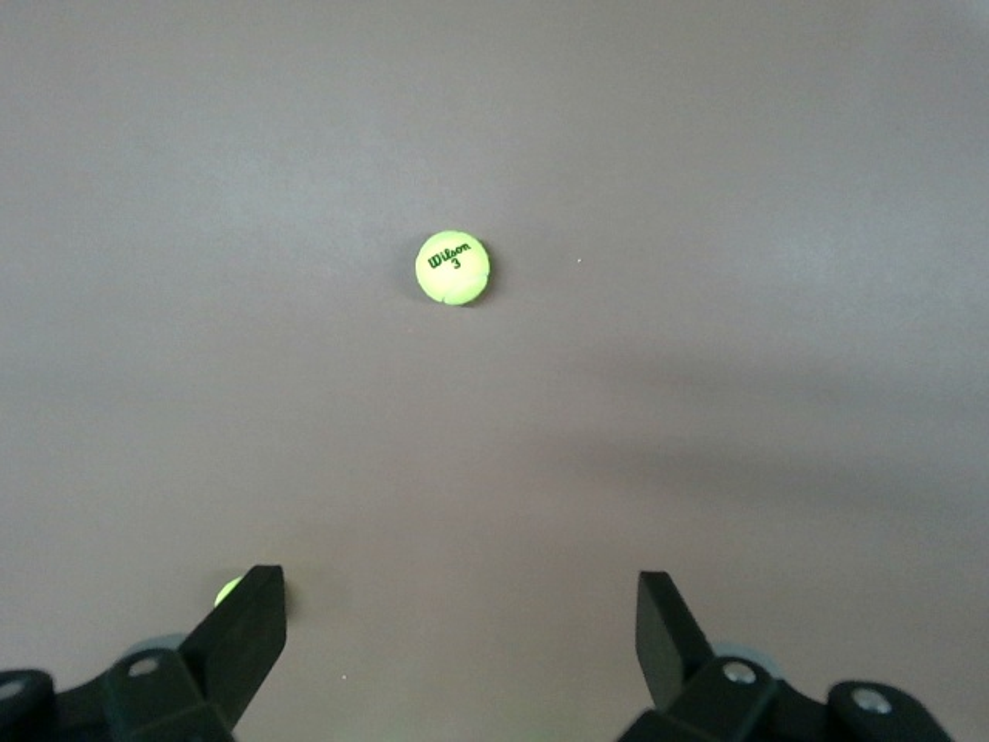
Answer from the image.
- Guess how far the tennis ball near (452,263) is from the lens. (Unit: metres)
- 0.539 metres
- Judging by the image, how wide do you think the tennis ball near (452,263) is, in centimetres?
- 6.6 centimetres
